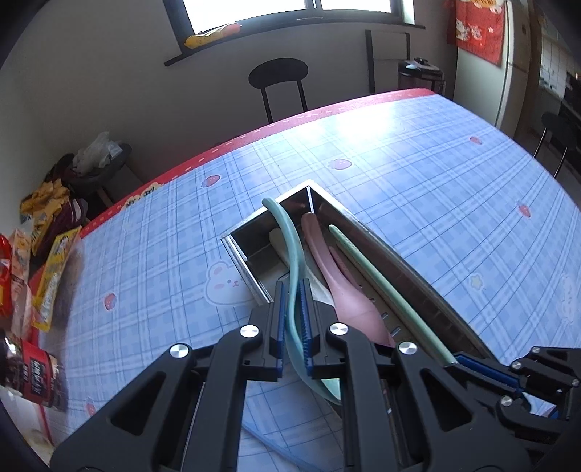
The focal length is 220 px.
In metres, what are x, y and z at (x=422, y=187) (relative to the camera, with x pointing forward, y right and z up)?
(0.225, 0.154, 0.053)

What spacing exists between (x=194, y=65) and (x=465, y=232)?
3.545 ft

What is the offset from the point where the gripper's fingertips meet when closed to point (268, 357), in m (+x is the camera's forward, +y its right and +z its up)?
(-0.061, -0.008, -0.009)

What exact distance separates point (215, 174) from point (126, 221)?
0.177 meters

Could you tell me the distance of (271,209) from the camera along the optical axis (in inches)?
6.27

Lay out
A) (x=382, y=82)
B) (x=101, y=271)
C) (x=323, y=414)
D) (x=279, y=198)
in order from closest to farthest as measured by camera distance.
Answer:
(x=323, y=414) → (x=279, y=198) → (x=101, y=271) → (x=382, y=82)

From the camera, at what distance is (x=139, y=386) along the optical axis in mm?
44

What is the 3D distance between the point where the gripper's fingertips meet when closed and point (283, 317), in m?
0.039

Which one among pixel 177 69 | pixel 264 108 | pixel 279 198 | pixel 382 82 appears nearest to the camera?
pixel 279 198

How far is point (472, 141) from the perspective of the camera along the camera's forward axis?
263mm

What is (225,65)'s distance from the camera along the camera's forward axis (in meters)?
0.762

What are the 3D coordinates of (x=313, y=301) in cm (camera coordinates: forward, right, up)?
(10.2, 1.1, -3.2)

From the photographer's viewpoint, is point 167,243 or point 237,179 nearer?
point 167,243

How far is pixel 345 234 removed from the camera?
183 mm

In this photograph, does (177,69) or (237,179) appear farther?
(177,69)

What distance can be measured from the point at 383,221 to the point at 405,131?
0.651 ft

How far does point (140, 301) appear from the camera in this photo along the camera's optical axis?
8.06 inches

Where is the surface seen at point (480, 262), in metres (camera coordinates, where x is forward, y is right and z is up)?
(0.158, 0.185, -0.028)

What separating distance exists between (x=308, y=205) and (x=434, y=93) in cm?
50.9

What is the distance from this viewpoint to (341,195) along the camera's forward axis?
0.790ft

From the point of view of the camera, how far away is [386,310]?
6.09 inches

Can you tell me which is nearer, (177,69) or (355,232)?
(355,232)

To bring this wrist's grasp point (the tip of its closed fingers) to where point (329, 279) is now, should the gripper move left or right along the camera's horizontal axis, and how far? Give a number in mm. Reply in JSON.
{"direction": "right", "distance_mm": 30}

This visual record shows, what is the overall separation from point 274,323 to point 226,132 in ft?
3.596

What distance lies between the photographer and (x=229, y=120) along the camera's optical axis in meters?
0.958

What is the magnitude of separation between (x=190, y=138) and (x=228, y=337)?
1.097 metres

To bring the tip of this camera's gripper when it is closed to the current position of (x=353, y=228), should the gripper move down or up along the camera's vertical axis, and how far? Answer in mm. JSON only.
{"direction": "up", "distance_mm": 39}
